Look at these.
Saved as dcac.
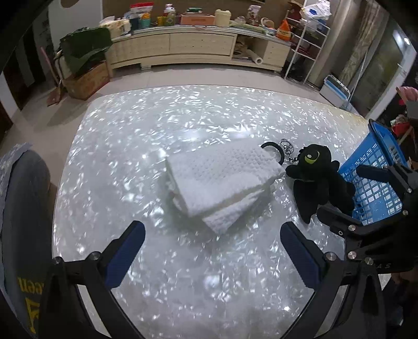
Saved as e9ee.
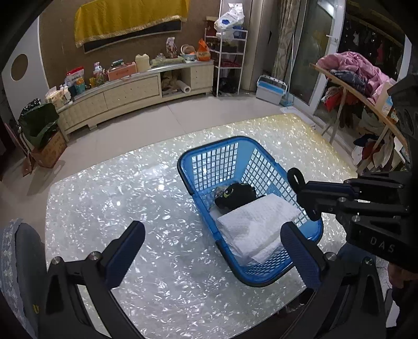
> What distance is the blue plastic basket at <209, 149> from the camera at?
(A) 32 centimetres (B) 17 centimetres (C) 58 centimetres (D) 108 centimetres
(A) 32 centimetres
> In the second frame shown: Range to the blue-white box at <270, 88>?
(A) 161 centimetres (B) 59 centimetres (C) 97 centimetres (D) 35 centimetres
(A) 161 centimetres
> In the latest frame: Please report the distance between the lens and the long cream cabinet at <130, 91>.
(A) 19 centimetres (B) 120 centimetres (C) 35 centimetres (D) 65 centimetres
(B) 120 centimetres
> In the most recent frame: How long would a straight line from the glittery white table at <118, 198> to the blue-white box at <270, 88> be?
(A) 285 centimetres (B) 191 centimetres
(B) 191 centimetres
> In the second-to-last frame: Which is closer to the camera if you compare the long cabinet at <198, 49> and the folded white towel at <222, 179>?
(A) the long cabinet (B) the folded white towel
(B) the folded white towel
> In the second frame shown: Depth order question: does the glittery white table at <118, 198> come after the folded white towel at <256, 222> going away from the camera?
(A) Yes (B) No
(A) Yes
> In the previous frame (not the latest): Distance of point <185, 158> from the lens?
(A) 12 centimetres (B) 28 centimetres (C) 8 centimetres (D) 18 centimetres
(D) 18 centimetres
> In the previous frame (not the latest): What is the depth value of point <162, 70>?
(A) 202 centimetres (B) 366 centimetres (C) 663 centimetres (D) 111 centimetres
(D) 111 centimetres
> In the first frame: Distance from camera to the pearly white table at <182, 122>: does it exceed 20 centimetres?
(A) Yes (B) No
(A) Yes
